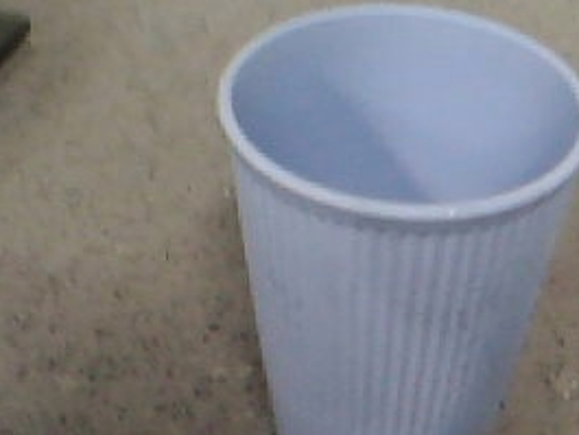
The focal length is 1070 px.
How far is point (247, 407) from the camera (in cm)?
29.5
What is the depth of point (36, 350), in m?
0.310
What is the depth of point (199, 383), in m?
0.301
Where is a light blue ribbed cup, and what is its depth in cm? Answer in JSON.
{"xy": [411, 140], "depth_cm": 27.7}
